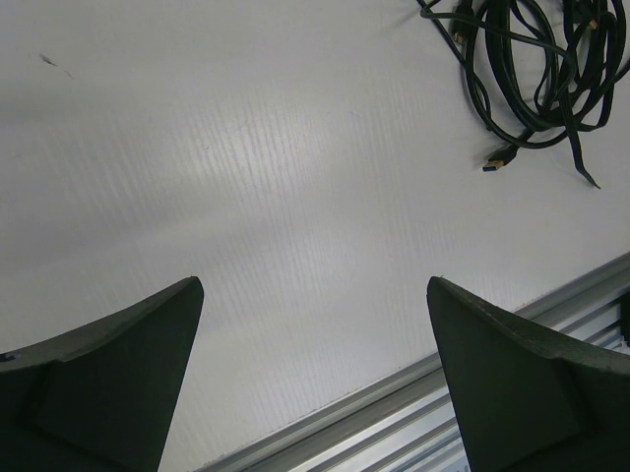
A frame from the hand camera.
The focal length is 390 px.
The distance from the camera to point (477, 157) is 31.6 cm.
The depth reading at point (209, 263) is 24.6 cm.
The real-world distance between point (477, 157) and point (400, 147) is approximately 7.7 cm.
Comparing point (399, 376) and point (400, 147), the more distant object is point (399, 376).
